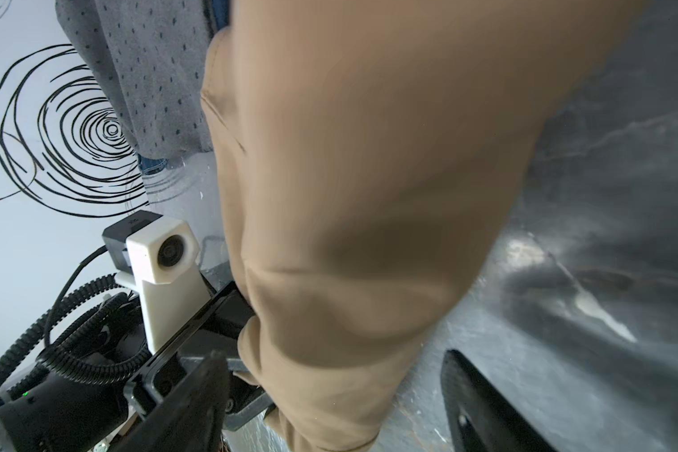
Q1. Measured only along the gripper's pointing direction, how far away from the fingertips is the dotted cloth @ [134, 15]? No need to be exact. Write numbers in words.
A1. Two hundred thirteen millimetres

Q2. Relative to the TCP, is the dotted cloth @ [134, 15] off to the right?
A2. No

